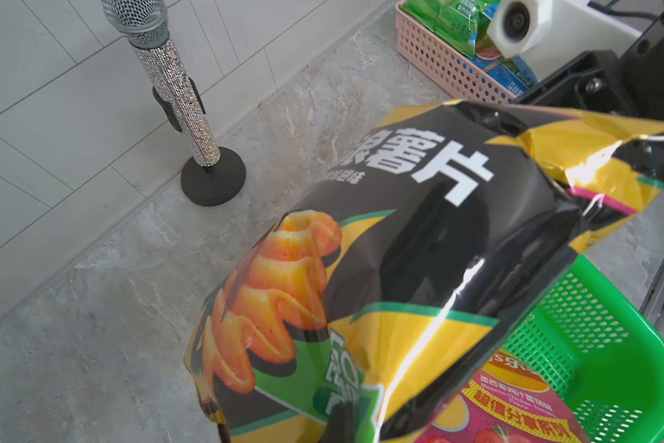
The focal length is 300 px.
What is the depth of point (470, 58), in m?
0.535
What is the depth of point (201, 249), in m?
0.482
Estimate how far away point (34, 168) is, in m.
0.422
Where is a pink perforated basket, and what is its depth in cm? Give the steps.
Position in the image: (436, 58)
Opposite edges: (430, 78), (456, 50)
Span in pixels = sqrt((456 - 430)^2 + (78 - 50)^2) = 38 px
Actual span ≈ 7.2 cm
Depth = focal length * actual span / span in pixels = 300 * 7.2 / 38 = 56.8 cm
